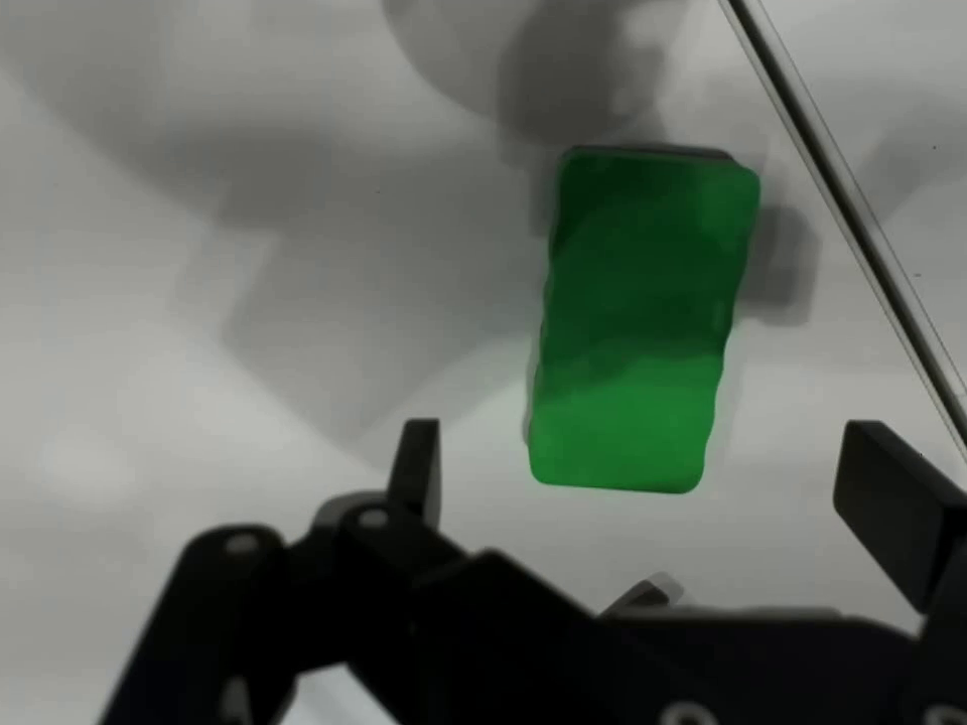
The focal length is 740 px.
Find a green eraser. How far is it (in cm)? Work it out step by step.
Pixel: (656, 214)
Edges: (621, 488), (663, 151)
Size in the image = sqrt((663 - 621)^2 + (488 - 151)^2) = 340 px
Actual size: about 9.9 cm
Distance from the camera = focal length * actual size / size in the image = 740 * 9.9 / 340 = 21.5 cm
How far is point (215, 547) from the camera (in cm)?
10.5
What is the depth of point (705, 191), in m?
0.20
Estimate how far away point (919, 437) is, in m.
0.25
